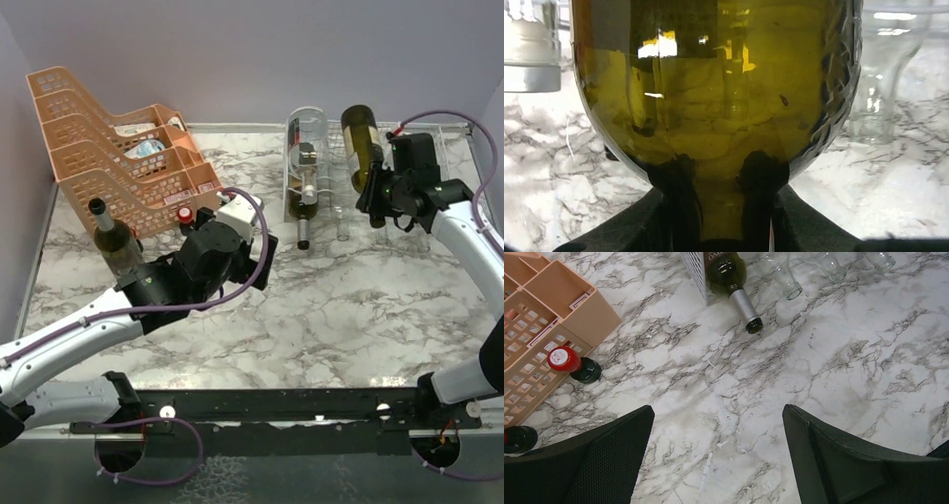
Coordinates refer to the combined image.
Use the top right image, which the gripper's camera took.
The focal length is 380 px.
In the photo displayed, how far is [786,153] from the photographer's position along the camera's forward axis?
0.098 meters

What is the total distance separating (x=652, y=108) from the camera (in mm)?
93

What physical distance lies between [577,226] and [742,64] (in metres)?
0.344

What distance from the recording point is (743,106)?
0.298 feet

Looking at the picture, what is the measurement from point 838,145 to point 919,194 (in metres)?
0.073

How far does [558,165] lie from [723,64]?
33.3 centimetres

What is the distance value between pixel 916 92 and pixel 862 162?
0.067 m

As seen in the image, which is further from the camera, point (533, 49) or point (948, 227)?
point (948, 227)

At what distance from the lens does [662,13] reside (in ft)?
0.284

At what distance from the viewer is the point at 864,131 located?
298 millimetres

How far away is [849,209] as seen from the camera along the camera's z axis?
0.308 metres

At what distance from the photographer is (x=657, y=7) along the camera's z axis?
86 millimetres

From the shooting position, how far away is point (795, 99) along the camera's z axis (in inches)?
3.69

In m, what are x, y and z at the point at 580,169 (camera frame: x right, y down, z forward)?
(-0.139, 0.042, 0.369)

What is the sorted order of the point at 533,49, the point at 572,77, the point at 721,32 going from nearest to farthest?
1. the point at 721,32
2. the point at 533,49
3. the point at 572,77

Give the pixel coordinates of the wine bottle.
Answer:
[718, 45]

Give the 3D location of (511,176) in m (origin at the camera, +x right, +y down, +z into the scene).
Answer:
(-0.217, 0.050, 0.391)

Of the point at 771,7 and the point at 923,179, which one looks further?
the point at 923,179
